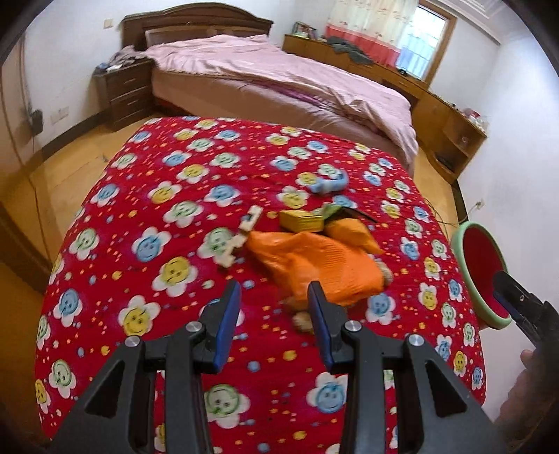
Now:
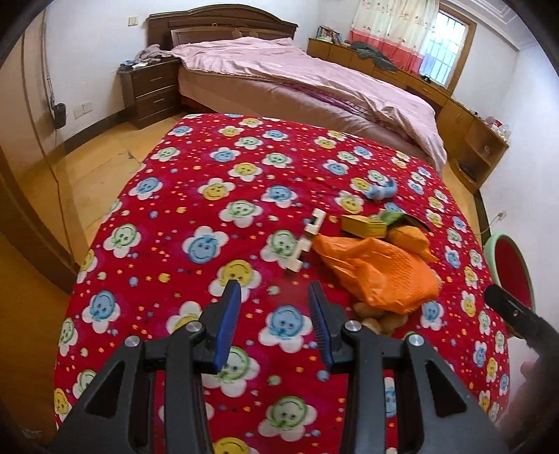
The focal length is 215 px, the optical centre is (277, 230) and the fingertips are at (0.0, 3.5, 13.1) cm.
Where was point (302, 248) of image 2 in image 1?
[234, 245]
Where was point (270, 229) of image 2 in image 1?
[208, 227]
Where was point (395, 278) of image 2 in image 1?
[327, 272]
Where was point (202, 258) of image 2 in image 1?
[147, 257]
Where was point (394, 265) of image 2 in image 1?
[327, 258]
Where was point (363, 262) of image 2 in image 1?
[294, 256]
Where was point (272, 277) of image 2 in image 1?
[207, 272]
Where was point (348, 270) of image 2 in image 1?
[280, 264]
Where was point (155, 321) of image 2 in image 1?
[109, 314]
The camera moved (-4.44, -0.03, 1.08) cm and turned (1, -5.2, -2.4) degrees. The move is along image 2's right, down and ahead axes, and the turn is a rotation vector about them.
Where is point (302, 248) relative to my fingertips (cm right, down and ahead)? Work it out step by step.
Same point in image 1: (234, 245)
Lens distortion: small
Corrected for the turn = (234, 245) rotated by (-1, 5.2, 2.4) degrees = (253, 247)
Parallax in x = 253 - 302 = -49 px
Pixels from centre = 253 - 277 = -24 px
Depth = (focal length × move right - pixels from centre × move ahead) / parallax = (215 × (-4.44) - (-24) × 1.08) / (-49) = (-954.6 - (-25.92)) / (-49) = -928.68 / (-49) = 19.0 cm
Right of the camera = (x - centre x) × depth / focal length = (302 - 277) × 19.0 / 215 = 2.2 cm
Down from the camera = (y - centre y) × depth / focal length = (248 - 230) × 19.0 / 215 = 1.6 cm
From the fingertips = (right, down, depth) - fingertips = (2.2, 1.6, 19.0) - (0.0, 3.5, 13.1) = (2.2, -1.9, 5.9) cm
Between the fingers? no
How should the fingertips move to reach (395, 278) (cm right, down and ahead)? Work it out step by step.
Same point in image 1: (327, 272)
Lens distortion: too large to triangulate
Depth ≈ 16.4 cm
Right of the camera ≈ 10.3 cm
Down from the camera ≈ 4.1 cm
From the fingertips = (right, down, depth) - fingertips = (10.3, 4.1, 16.4) - (0.0, 3.5, 13.1) = (10.3, 0.6, 3.3) cm
Between the fingers? no
